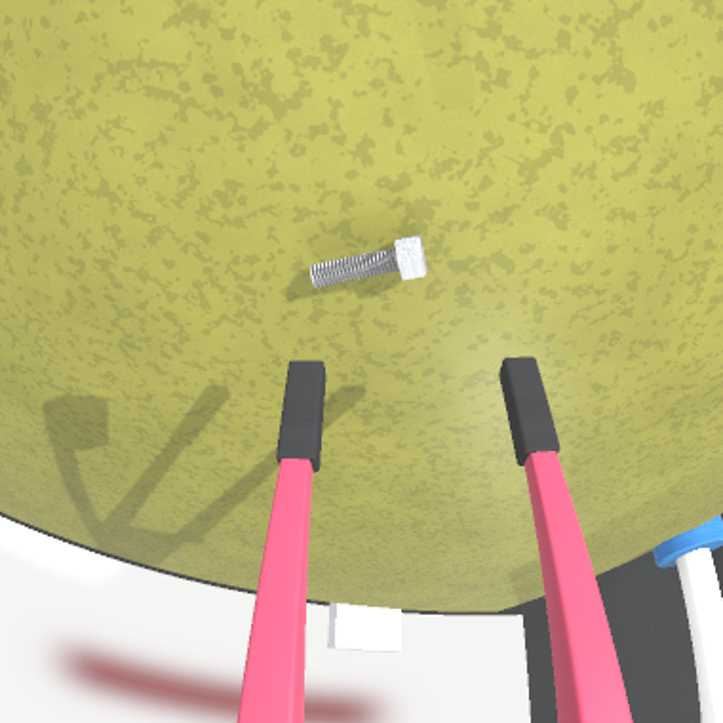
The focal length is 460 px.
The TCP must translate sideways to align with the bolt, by 1 cm left.
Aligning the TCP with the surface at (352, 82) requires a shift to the left.
